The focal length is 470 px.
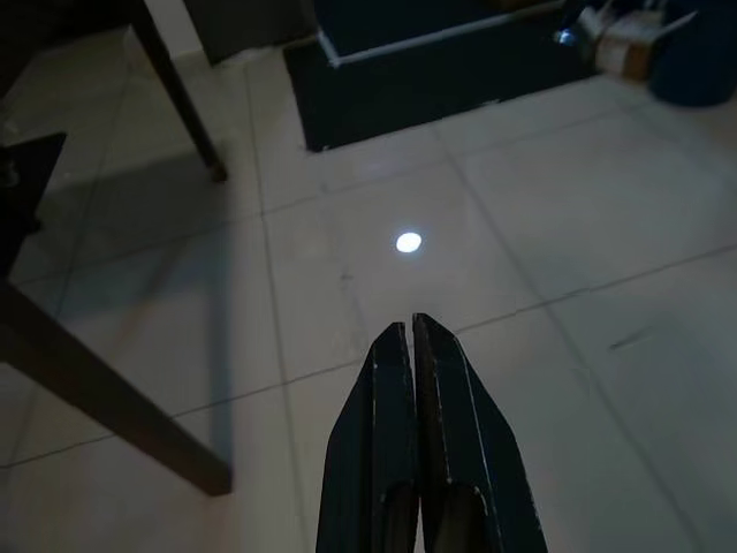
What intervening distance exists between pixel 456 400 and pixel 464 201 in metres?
1.14

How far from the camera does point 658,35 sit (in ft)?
4.30

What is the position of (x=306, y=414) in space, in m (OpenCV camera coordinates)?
(-0.124, 0.258, 0.880)

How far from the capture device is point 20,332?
459 millimetres

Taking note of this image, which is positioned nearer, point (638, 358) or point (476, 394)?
point (476, 394)

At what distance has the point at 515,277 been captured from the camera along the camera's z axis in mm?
999

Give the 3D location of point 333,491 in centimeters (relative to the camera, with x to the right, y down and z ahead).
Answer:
(-0.6, 3.0, 6.6)

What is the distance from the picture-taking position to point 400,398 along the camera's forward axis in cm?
7.6

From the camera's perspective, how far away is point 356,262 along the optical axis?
3.619 feet

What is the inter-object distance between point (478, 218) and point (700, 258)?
45.8cm

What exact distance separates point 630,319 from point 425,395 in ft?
3.11

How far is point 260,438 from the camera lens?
86.4 cm

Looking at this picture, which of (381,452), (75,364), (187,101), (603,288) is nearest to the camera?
(381,452)

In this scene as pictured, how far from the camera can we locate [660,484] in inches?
28.14

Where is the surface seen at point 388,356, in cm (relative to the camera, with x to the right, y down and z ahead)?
(0.3, 1.4, 8.3)

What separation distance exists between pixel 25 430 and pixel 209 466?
0.47m

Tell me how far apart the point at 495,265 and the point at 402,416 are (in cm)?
99.1

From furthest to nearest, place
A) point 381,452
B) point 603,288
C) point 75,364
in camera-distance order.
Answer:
point 603,288 > point 75,364 > point 381,452

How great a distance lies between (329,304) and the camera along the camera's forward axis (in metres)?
1.03

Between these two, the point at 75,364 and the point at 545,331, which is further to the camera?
the point at 545,331

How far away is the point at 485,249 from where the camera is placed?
1.06 metres

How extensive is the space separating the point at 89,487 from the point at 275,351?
0.41m

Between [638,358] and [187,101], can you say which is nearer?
[638,358]
